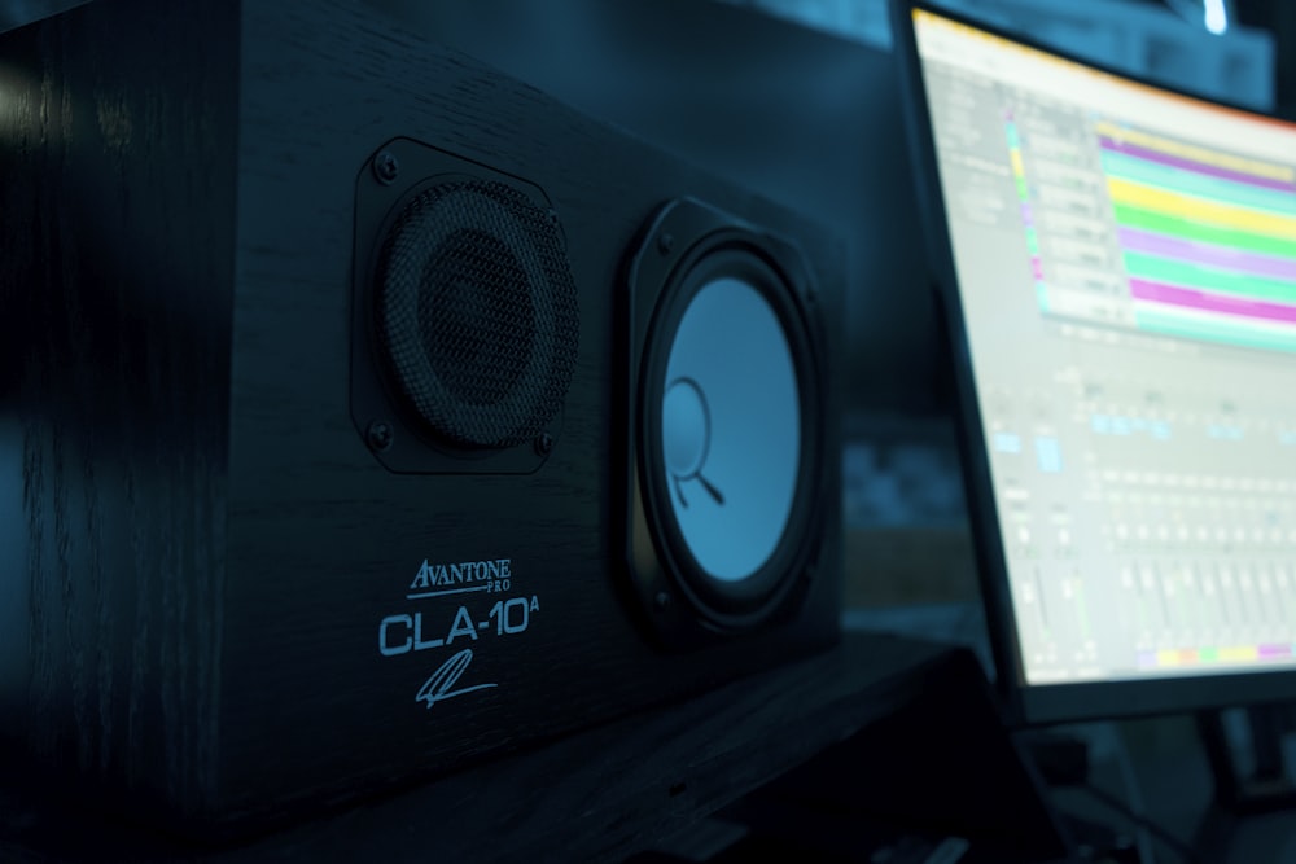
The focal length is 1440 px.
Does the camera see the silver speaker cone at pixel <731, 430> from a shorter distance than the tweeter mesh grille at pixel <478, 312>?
no
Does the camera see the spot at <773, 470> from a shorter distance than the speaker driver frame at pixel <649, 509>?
no
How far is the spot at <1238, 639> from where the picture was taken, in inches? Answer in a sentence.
The distance between the lens and the spot at <1238, 639> is 29.6 inches.
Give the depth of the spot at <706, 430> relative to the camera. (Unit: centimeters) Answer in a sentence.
The camera is separated from the spot at <706, 430> by 65.4 centimeters.
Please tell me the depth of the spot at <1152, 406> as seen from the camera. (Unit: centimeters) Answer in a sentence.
The spot at <1152, 406> has a depth from the camera of 75.2 centimeters.
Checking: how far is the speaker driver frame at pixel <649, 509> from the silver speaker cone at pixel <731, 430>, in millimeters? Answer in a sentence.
From the speaker driver frame at pixel <649, 509> to the silver speaker cone at pixel <731, 430> it is 100 millimeters.
